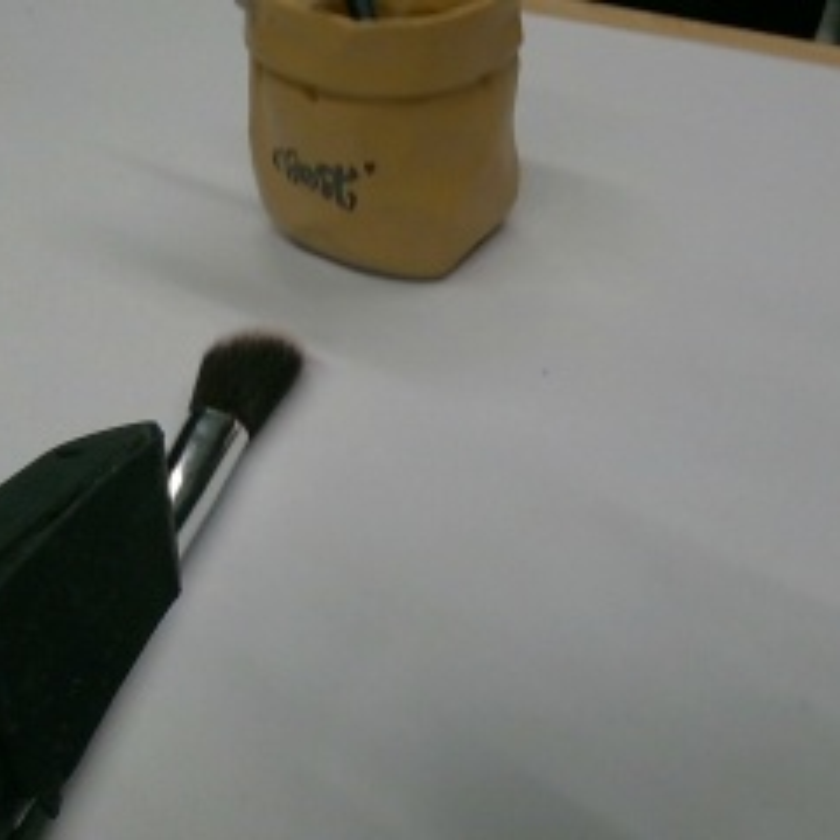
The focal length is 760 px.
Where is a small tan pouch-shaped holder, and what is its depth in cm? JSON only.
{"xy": [383, 138], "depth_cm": 20.2}
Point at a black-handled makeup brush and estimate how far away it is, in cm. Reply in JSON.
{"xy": [225, 407], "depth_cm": 18.3}
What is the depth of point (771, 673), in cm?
14.5
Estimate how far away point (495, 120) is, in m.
0.215
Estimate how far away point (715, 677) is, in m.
0.145
